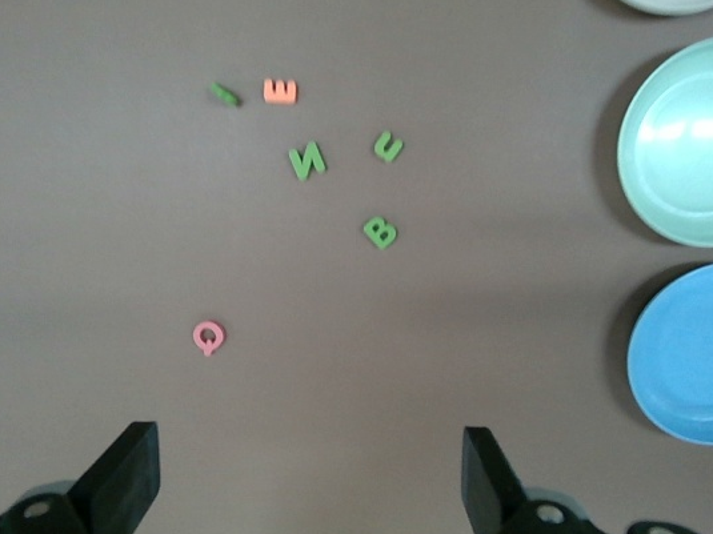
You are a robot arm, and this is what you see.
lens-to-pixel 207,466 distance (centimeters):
59.7
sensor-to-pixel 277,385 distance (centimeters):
57.7
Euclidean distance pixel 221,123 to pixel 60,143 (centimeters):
17.4
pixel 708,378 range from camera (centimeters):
56.1
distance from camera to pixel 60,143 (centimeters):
52.9
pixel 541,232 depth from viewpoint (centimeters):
54.2
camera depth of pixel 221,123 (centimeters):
52.4
